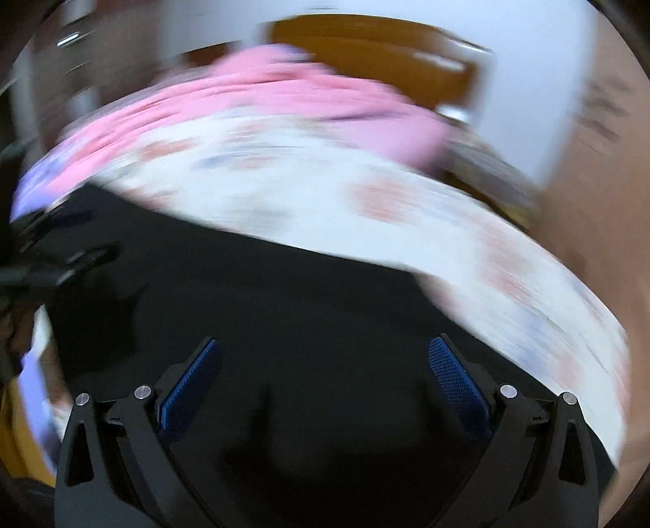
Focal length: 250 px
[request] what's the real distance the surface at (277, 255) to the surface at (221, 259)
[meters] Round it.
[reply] 0.05 m
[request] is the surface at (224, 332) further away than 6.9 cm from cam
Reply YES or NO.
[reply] YES
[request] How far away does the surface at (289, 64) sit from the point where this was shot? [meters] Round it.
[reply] 1.07 m
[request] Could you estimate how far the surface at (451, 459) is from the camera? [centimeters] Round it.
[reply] 11 cm
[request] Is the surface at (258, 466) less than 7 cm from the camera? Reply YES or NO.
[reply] NO
